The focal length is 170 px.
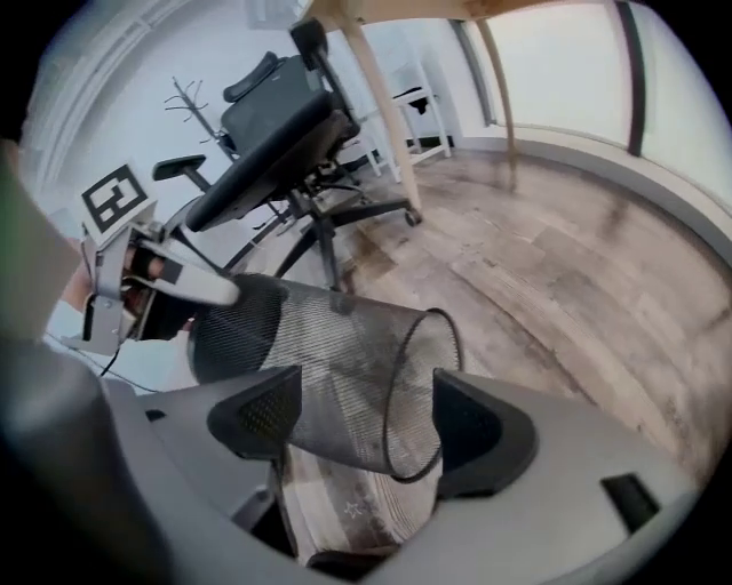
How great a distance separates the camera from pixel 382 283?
50.5cm

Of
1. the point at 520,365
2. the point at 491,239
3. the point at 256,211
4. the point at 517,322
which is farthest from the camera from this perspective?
the point at 256,211

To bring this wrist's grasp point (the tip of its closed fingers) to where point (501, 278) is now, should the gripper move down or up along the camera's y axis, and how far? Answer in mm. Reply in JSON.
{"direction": "up", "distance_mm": 73}

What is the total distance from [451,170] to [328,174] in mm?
615

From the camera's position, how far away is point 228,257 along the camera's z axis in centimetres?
166.0

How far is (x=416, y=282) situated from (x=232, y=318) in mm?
404

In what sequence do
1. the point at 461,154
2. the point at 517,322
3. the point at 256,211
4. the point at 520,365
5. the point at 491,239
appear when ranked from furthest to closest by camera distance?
the point at 256,211, the point at 461,154, the point at 491,239, the point at 517,322, the point at 520,365

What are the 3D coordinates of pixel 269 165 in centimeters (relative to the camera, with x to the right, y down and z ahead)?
(-19.5, -24.4, 27.6)

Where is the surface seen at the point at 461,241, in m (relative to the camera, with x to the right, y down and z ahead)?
(0.271, -0.131, 0.455)

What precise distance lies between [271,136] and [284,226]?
1.404 metres

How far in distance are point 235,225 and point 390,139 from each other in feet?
6.107

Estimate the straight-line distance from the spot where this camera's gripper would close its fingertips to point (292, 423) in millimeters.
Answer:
50

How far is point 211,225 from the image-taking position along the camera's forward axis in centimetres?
35.4

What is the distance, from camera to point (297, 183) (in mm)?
473

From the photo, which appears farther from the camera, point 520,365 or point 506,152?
point 506,152

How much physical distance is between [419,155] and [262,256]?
1379 mm

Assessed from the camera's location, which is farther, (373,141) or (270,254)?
(373,141)

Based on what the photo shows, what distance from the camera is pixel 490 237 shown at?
414mm

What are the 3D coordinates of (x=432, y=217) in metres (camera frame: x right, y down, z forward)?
(0.237, -0.253, 0.582)

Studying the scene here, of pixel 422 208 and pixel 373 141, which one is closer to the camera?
pixel 422 208

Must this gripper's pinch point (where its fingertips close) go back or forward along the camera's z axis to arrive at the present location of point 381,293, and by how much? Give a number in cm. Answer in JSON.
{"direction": "forward", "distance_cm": 37.9}

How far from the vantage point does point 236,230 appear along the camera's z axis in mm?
1560

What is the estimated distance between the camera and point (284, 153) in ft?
0.893

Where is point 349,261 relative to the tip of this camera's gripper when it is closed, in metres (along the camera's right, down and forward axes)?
(-0.062, -0.154, 0.554)

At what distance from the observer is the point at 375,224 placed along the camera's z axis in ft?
2.436

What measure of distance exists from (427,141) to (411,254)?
4.227 ft

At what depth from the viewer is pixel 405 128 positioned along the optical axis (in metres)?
1.225
